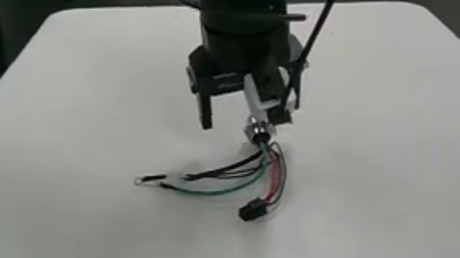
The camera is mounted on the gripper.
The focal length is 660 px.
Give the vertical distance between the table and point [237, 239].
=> roughly 0.0 cm
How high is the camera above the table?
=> roughly 34.2 cm
